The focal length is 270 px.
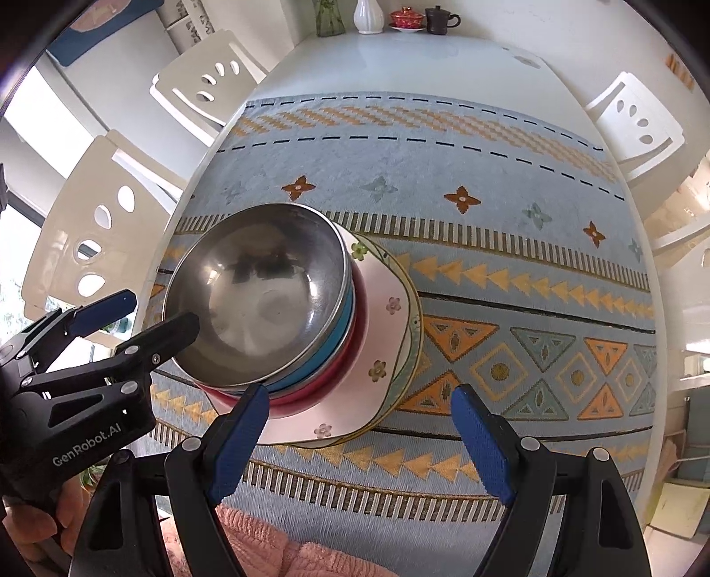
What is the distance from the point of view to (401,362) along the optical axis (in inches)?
7.63

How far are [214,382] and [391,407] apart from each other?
0.12 meters

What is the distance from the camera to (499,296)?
24.5 centimetres

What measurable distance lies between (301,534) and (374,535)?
7.1cm

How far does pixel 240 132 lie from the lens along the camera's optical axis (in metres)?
0.36

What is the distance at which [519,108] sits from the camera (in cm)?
32.7

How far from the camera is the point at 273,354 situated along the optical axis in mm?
153

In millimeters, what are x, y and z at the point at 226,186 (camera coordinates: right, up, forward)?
(-187, 182, 327)

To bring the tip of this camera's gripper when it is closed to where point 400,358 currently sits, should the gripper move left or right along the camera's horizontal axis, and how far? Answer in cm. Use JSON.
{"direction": "right", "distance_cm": 2.9}

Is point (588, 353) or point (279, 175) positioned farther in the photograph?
point (279, 175)

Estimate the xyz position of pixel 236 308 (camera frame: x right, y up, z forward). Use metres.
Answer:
(-0.079, 0.004, 0.166)

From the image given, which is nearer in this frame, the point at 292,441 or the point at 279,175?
the point at 292,441

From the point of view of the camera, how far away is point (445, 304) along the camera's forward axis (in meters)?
0.25

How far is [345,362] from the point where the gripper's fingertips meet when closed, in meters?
0.03

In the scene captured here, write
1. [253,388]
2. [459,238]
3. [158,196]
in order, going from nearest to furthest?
[253,388], [459,238], [158,196]

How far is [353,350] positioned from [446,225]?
19.0 cm

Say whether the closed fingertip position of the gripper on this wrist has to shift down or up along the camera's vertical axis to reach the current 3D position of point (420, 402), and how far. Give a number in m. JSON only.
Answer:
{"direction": "down", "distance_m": 0.041}

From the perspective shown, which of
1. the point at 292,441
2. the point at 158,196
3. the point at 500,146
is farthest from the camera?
the point at 158,196

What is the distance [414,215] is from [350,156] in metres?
0.13

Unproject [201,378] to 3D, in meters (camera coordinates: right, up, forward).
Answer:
(-0.086, -0.035, 0.130)

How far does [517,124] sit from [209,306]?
1.638 ft

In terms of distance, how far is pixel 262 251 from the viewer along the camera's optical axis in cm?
17.0

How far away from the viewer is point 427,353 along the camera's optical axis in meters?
0.24

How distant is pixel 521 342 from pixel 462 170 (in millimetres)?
218

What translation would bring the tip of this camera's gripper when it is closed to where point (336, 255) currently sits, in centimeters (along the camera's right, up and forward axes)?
(-1.3, 6.9, 2.0)

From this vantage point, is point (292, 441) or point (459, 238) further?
point (459, 238)

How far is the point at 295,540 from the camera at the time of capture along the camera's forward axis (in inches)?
7.81
